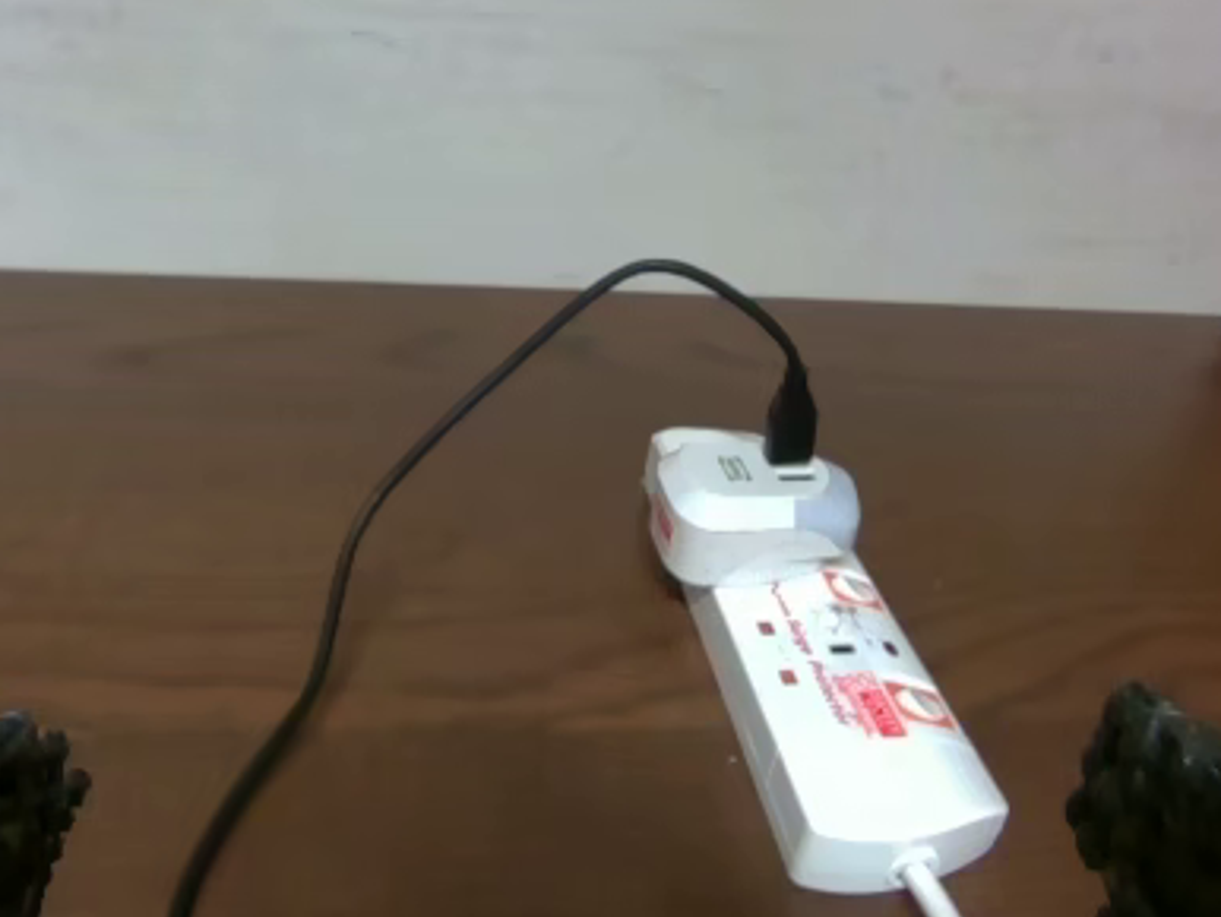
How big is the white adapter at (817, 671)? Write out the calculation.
True size ~ 15.8 cm
Endpoints: (702, 431), (915, 876)
Size in the image = sqrt((915 - 702)**2 + (876 - 431)**2) = 493 px
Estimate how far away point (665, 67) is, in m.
0.57
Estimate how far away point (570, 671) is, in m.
0.35
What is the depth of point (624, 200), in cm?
60.8
